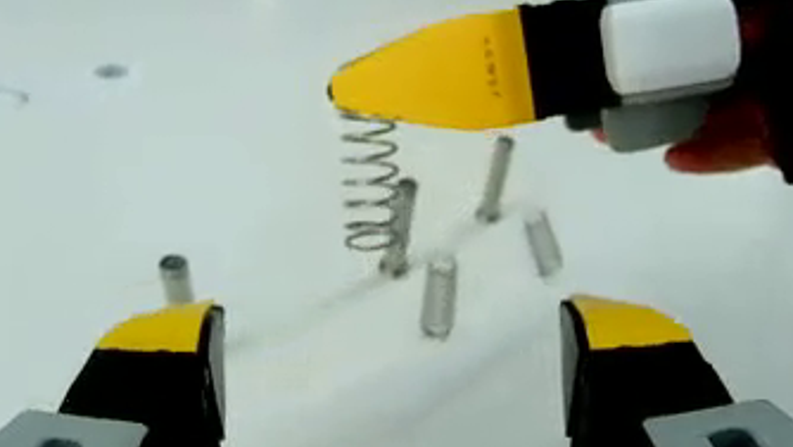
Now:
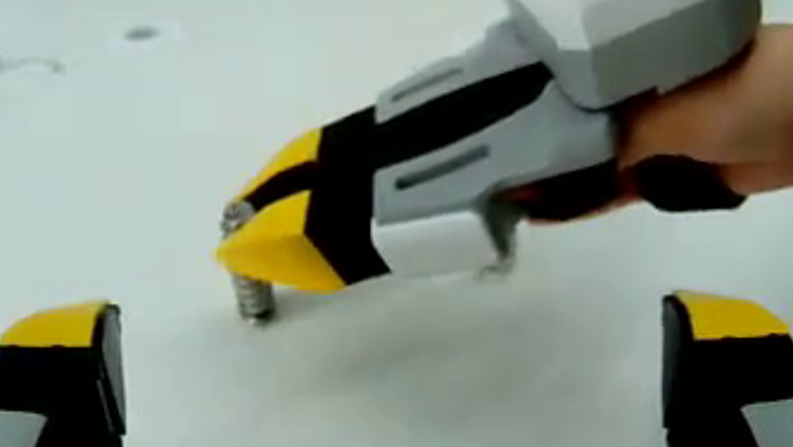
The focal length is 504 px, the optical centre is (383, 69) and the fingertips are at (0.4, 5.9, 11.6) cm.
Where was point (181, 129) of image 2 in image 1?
[141, 175]
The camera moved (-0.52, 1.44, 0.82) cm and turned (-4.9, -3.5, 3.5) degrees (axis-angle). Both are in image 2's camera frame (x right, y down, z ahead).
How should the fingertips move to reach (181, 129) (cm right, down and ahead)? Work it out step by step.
Match in image 1: (141, 175)
Lens distortion: too large to triangulate
Depth: about 31.9 cm
Right of the camera: about -13.6 cm
Down from the camera: about 4.1 cm
From the fingertips = (right, down, depth) - fingertips = (-13.6, 4.1, 31.9) - (0.4, 5.9, 11.6) = (-14.0, -1.8, 20.3) cm
Between the fingers? no
